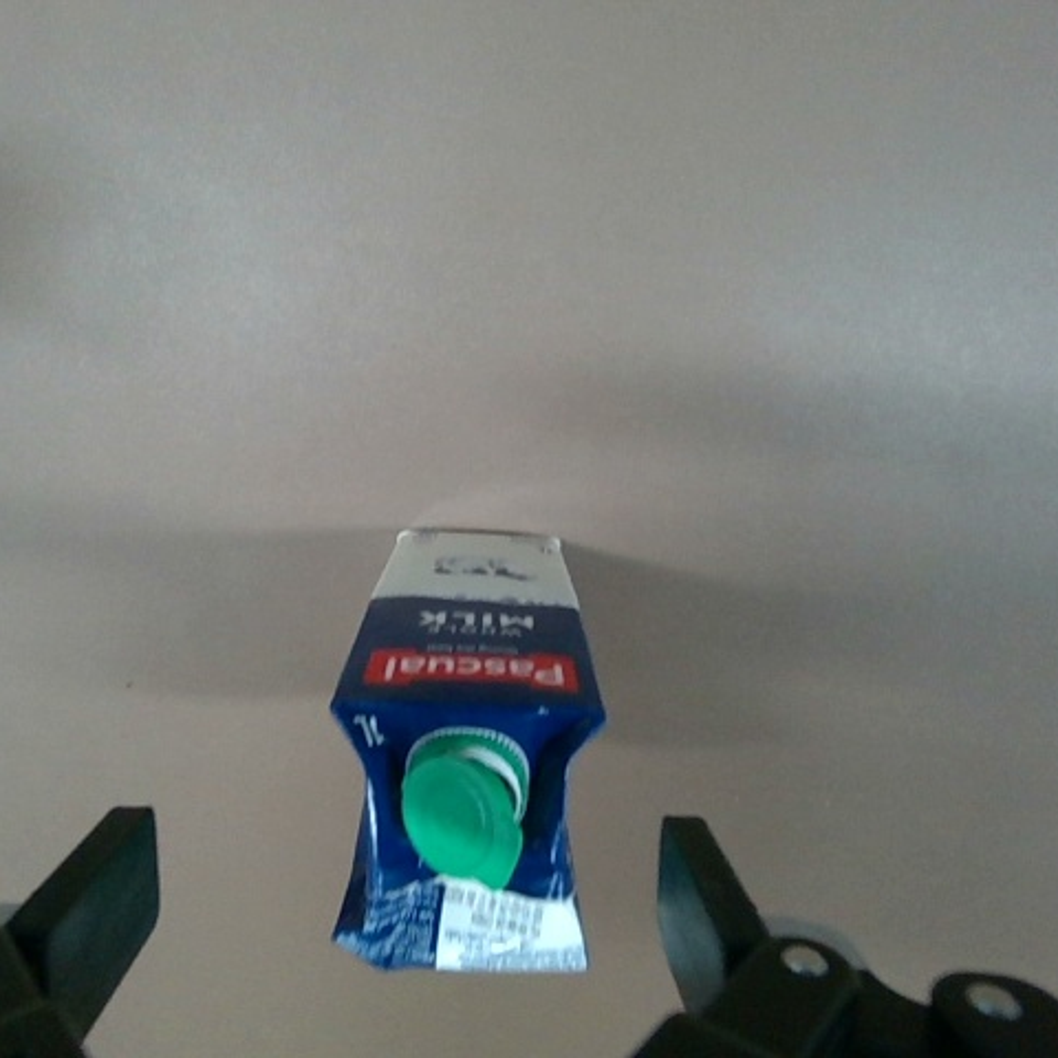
Q1. How wide does the milk measure? Roughly is fine.
A1. About 55 mm

Q2. How far does the milk lie from the point of view of this shot? Roughly is fine.
A2. About 208 mm

